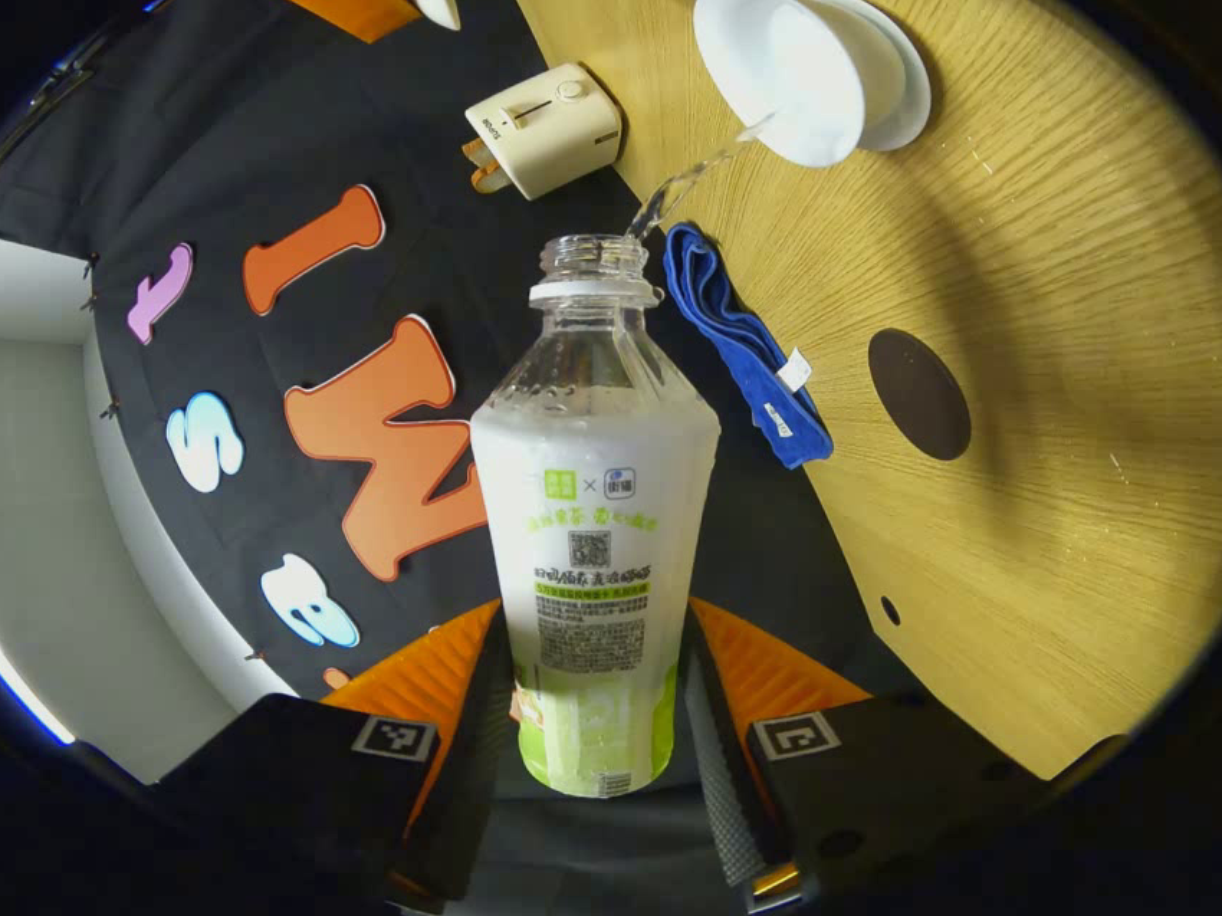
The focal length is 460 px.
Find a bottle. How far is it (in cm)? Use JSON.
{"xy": [593, 516], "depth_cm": 8.6}
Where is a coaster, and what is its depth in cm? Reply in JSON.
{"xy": [919, 391], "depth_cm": 21.5}
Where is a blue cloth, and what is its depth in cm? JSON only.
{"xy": [742, 345], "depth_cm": 42.7}
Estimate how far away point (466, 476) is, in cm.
58.9
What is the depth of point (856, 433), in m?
0.341
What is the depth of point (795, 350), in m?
0.371
